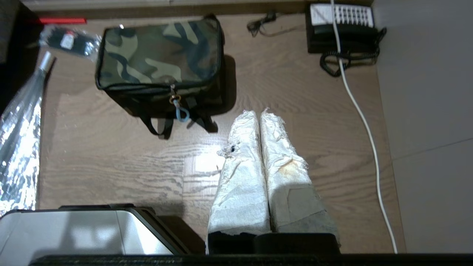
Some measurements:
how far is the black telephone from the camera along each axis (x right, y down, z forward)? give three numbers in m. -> (0.363, -0.300, 0.706)
